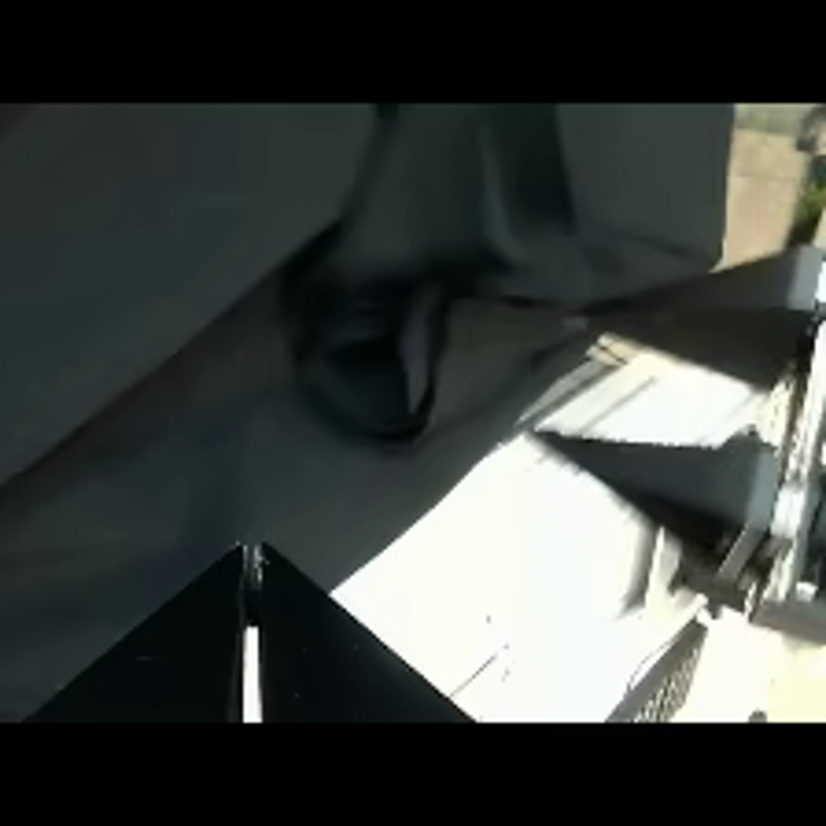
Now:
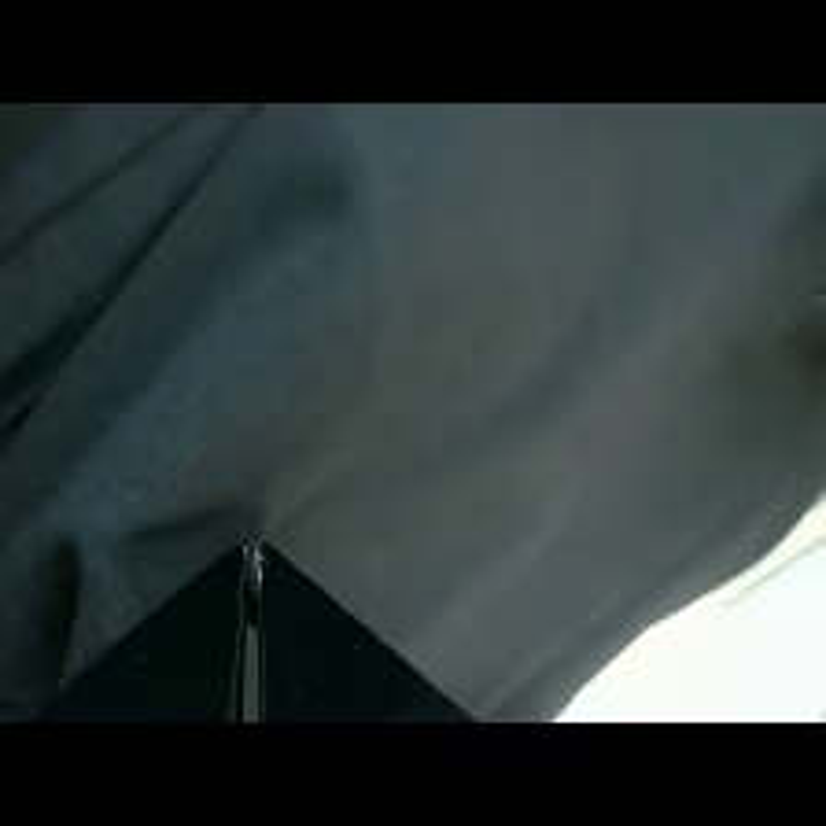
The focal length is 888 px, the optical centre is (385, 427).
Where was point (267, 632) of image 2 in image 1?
on the gripper
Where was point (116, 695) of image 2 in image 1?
on the gripper
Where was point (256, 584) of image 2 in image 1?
on the gripper
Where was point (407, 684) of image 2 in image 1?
on the gripper
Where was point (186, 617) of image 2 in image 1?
on the gripper
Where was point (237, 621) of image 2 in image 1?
on the gripper
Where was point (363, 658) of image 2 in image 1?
on the gripper
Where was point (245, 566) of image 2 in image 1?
on the gripper
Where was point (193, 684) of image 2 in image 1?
on the gripper
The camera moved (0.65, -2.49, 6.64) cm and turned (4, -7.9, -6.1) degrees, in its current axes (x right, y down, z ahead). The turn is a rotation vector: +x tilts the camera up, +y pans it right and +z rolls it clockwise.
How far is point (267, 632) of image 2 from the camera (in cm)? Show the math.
Same point in image 1: it moves with the camera, so can't triangulate
Depth by eye ≈ 12.5 cm
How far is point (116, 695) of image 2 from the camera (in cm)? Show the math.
Same point in image 1: it moves with the camera, so can't triangulate
Depth by eye ≈ 10.3 cm
